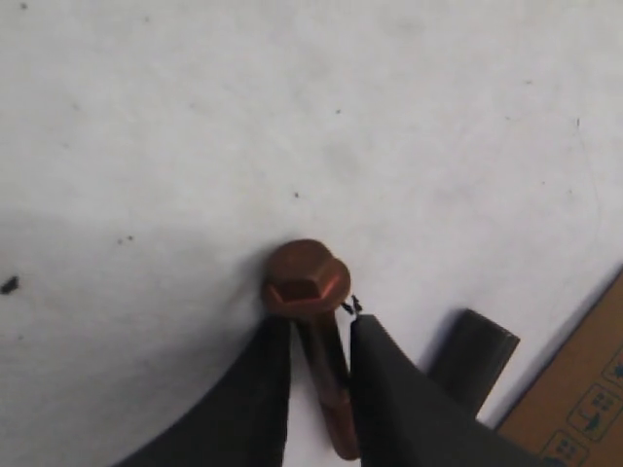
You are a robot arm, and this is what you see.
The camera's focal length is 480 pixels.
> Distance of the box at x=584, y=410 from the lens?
0.178 m
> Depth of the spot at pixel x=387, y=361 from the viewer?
0.097 m
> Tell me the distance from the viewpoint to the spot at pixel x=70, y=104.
0.088 m
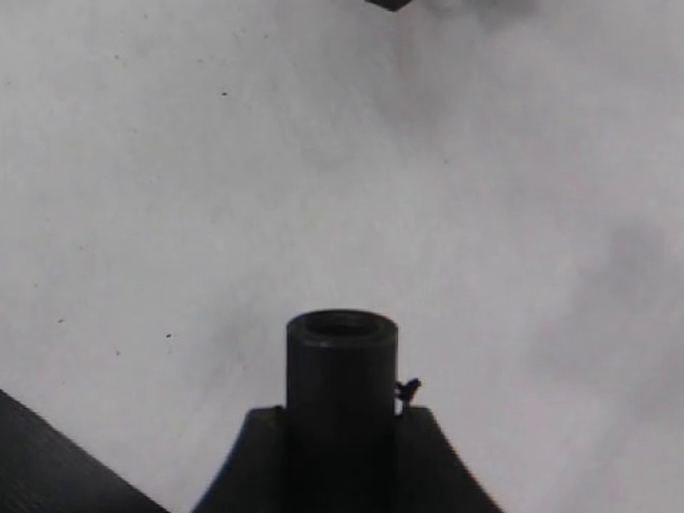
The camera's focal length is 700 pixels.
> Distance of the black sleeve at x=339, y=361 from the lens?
0.104 m
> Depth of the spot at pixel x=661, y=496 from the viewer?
0.280 m
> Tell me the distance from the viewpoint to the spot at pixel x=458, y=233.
0.293 m
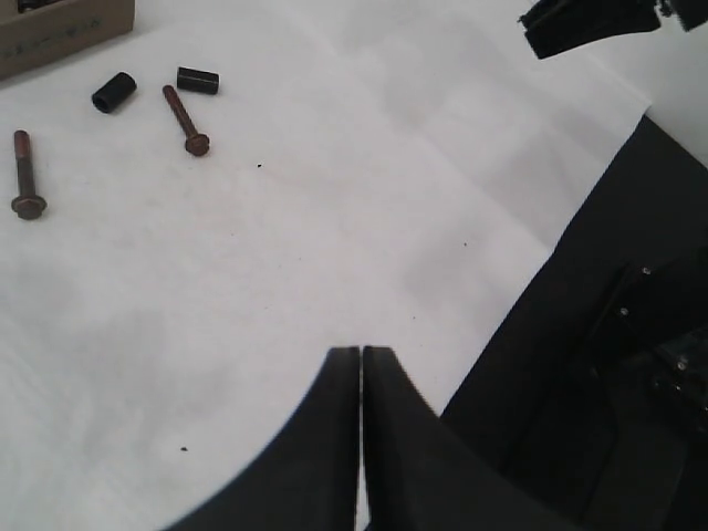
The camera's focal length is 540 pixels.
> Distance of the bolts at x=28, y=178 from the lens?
0.387 m
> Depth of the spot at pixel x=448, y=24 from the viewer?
0.692 m
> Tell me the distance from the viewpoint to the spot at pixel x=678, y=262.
0.512 m
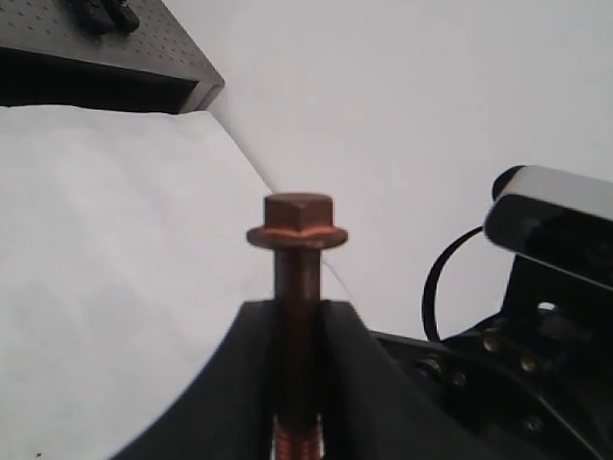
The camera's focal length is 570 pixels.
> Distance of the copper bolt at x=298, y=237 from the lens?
0.106 m
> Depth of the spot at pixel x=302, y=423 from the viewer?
0.114 m
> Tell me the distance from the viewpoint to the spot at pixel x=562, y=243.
0.190 m
